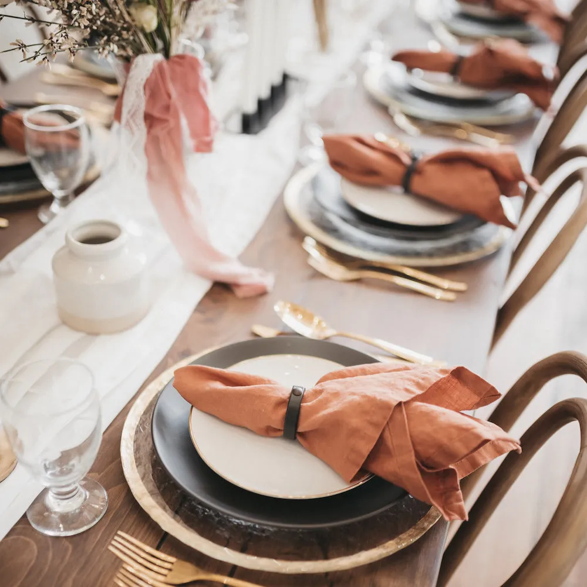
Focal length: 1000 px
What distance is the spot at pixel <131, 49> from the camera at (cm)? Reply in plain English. About 120.7 cm.
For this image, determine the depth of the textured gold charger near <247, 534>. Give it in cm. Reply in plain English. Estimated at 94.3 cm.
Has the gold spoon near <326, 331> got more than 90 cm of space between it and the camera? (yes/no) yes
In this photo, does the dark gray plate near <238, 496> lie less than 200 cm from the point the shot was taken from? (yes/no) yes
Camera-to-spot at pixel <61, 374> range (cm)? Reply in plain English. It's about 95.5 cm away.
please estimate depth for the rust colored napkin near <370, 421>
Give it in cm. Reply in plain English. 96.1 cm, roughly.
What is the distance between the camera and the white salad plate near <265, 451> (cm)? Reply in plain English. Looks like 99.5 cm.
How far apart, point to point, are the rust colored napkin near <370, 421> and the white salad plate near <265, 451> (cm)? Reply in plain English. About 11.3 cm.
